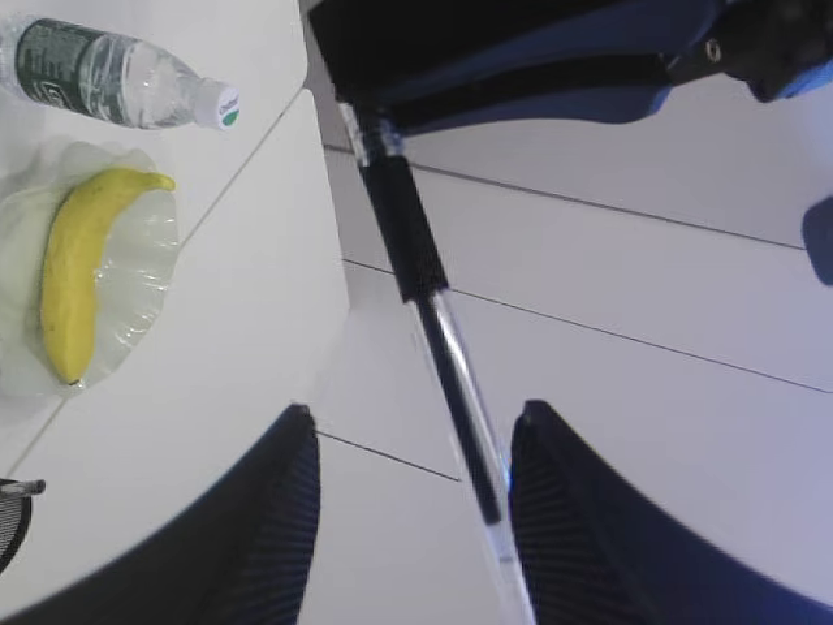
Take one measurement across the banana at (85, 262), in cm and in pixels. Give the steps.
Real size: about 16.4 cm
Opposite edges: (46, 344), (130, 169)
Size in the image = sqrt((130 - 46)^2 + (344 - 169)^2) = 194 px
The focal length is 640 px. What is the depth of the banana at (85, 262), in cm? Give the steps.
Distance from the camera = focal length * real size / size in the image = 640 * 16.4 / 194 = 54.1 cm
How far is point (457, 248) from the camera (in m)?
1.57
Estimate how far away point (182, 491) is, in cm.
91.5
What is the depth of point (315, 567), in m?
1.12
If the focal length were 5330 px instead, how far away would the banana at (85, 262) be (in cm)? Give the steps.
Distance from the camera = focal length * real size / size in the image = 5330 * 16.4 / 194 = 450.6 cm
